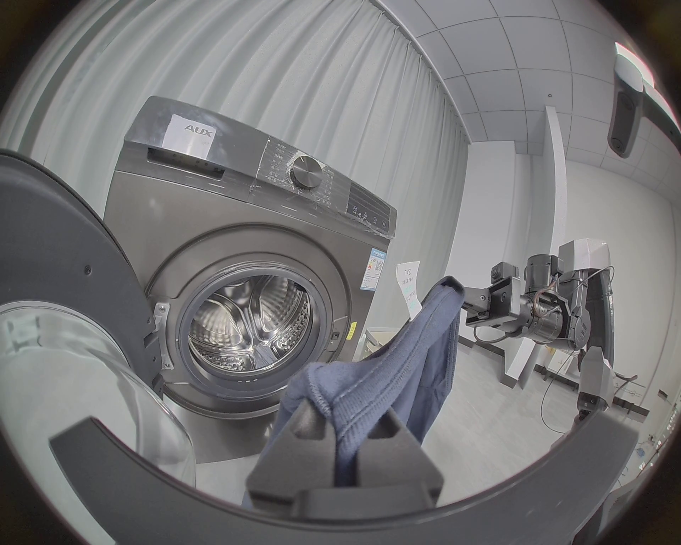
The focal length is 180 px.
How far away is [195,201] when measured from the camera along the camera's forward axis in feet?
0.711

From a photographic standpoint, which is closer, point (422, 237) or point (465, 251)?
point (422, 237)

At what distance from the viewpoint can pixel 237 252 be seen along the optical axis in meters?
0.285

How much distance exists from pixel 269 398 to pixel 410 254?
1581mm

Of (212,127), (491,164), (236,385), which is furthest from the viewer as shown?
(491,164)

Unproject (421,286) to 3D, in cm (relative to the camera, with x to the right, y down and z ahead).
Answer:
(91.3, 17.3, 196.5)

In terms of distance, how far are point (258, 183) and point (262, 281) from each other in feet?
1.322

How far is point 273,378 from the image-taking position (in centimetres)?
42.1

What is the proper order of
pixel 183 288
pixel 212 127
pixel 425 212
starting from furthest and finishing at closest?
pixel 425 212 > pixel 183 288 > pixel 212 127

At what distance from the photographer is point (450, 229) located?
83.06 inches

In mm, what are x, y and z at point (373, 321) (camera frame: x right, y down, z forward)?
(298, 459, 1614)

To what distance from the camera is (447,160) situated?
1.725 metres

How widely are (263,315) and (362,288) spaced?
15.38 inches

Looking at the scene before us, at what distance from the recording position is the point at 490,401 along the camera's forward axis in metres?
0.917

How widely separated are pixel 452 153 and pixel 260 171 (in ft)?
8.075

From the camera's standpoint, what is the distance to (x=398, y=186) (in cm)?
131.6

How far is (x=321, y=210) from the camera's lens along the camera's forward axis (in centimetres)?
34.6

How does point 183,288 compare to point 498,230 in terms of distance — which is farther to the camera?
point 498,230

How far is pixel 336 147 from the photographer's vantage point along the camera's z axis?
0.939 m

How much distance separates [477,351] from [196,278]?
2777 mm

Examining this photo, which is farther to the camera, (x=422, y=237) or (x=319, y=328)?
(x=422, y=237)

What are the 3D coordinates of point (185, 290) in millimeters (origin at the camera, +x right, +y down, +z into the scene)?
(-250, 31, 243)

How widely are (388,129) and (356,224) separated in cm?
121.3
